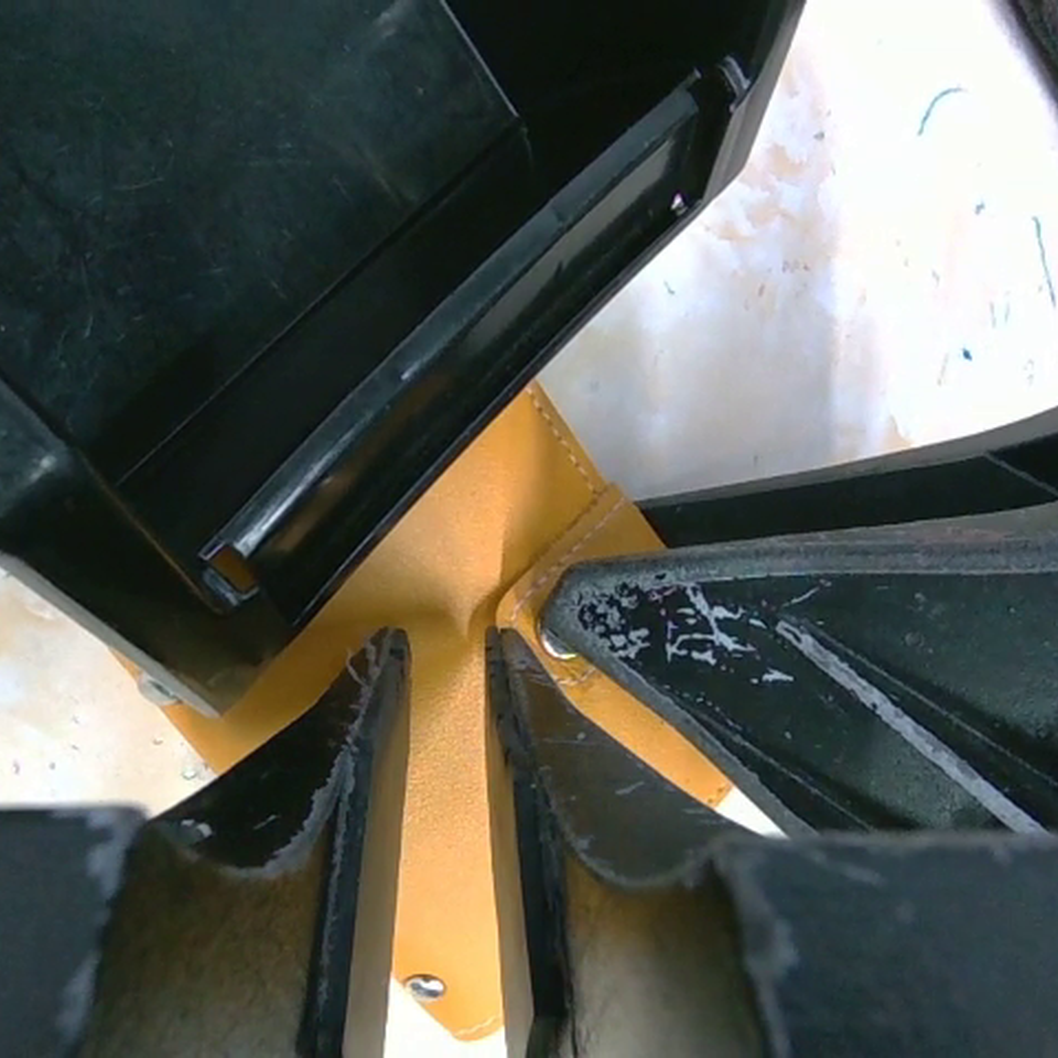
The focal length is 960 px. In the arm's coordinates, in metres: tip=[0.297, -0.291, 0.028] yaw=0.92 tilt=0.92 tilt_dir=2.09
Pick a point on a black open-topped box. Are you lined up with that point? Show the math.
Black open-topped box: pixel (162, 252)
Going straight down, the gripper lands at: (428, 648)
Offset right in the picture ≈ -0.039 m
Offset up in the picture ≈ 0.062 m
Picture right, in the arm's axes = (cos(yaw), sin(yaw)) = (cos(0.92), sin(0.92)) = (0.606, 0.796)
Picture up, in the arm's axes = (-sin(yaw), cos(yaw)) = (-0.796, 0.606)
Move = offset right × picture right + offset up × picture up = -0.039 × (0.606, 0.796) + 0.062 × (-0.796, 0.606) = (-0.073, 0.007) m
New position = tip + move = (0.297, -0.291) + (-0.073, 0.007) = (0.224, -0.284) m
Length of the move = √((-0.073)² + 0.007²) = 0.073 m
Lined up (within 0.02 m)? 0.073 ≥ 0.02, so no
